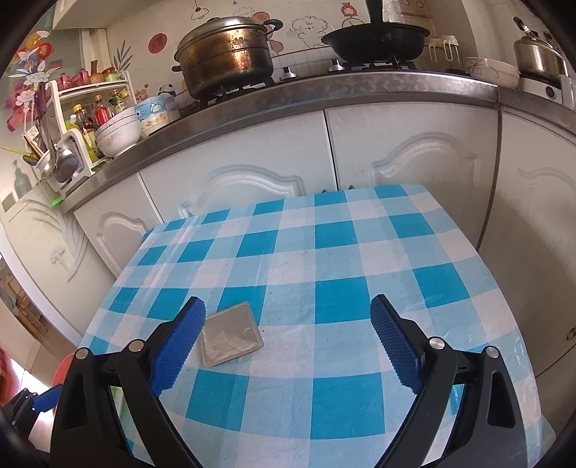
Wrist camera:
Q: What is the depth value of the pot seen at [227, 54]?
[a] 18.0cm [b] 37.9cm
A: b
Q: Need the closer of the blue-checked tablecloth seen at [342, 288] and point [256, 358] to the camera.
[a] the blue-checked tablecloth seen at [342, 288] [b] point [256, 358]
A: b
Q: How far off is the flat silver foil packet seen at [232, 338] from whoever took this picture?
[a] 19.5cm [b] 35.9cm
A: a
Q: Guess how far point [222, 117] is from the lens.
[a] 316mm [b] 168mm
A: a
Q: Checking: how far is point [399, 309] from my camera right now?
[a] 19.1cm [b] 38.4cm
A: a
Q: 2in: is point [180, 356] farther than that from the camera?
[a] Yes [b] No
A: a
